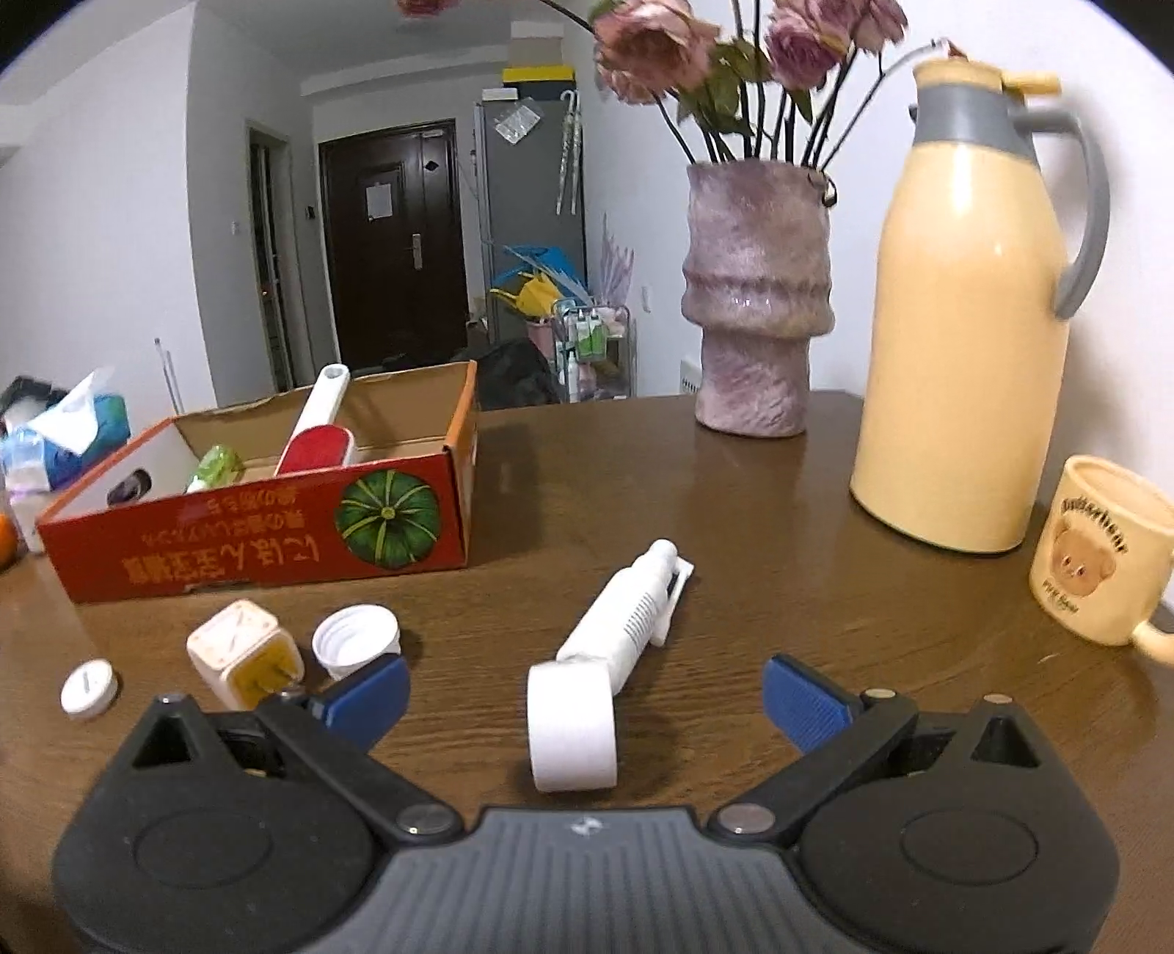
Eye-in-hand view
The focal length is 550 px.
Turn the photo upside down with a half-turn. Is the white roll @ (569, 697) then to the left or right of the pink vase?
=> right
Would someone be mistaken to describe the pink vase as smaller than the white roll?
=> yes
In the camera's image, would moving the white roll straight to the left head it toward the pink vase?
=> no
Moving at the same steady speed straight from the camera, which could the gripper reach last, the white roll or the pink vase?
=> the pink vase
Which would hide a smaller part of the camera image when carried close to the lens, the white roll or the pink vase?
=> the white roll
